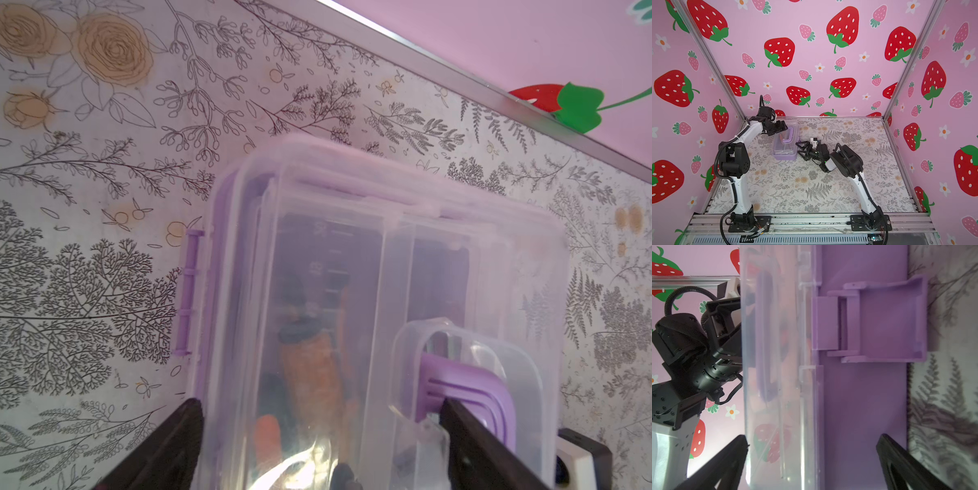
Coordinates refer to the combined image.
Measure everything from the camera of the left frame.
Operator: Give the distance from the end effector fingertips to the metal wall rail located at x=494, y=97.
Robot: 340 millimeters
